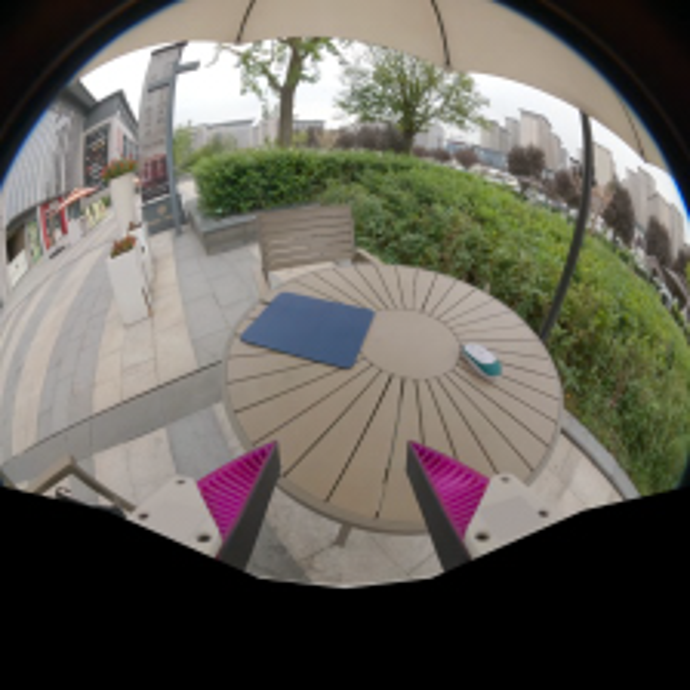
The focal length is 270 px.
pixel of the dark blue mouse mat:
(309, 328)
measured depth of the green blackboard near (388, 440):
Not in frame
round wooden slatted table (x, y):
(371, 417)
